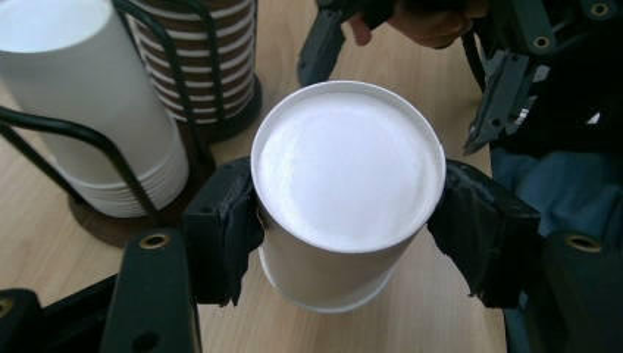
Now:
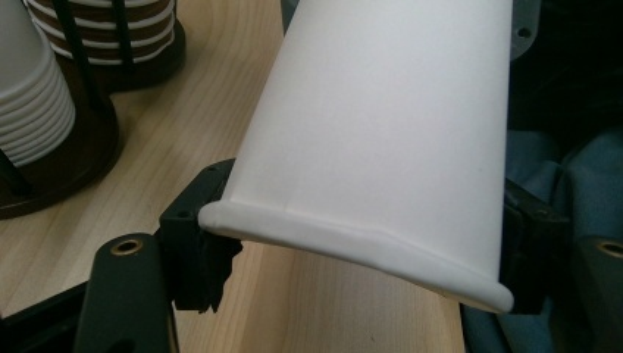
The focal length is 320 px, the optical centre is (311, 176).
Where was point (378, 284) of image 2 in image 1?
[427, 303]
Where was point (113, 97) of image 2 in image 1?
[211, 147]
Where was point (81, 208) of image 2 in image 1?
hidden
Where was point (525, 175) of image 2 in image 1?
[581, 201]
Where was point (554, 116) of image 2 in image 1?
[622, 137]
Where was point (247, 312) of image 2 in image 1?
[318, 322]
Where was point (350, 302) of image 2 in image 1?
[402, 318]
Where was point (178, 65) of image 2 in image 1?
[257, 113]
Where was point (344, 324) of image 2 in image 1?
[397, 336]
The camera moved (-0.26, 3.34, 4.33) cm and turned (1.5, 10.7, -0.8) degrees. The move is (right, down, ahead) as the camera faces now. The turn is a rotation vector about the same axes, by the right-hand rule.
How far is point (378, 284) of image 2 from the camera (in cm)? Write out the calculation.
Same point in image 1: (427, 303)
Lens distortion: small
With the camera's turn undone = (427, 303) rotated by (-1.5, -10.7, 0.8) degrees = (362, 308)
Shift in y = 308 - 284 = 24 px
Pixels from centre = 308 - 176 = 132 px
Depth = (focal length * move down - pixels from centre * move ahead) / shift = (320 * 3.34 - 132 * 4.33) / 24 = (1068.8 - 571.56) / 24 = 497.24 / 24 = 20.7 cm
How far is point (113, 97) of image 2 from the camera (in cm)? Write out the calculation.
Same point in image 1: (211, 147)
Lens distortion: small
With the camera's turn undone = (211, 147) rotated by (-1.5, -10.7, 0.8) degrees = (141, 151)
Shift in y = 151 - 97 = 54 px
Pixels from centre = 151 - 176 = -25 px
Depth = (focal length * move down - pixels from centre * move ahead) / shift = (320 * 3.34 - (-25) * 4.33) / 54 = (1068.8 - (-108.25)) / 54 = 1177.05 / 54 = 21.8 cm
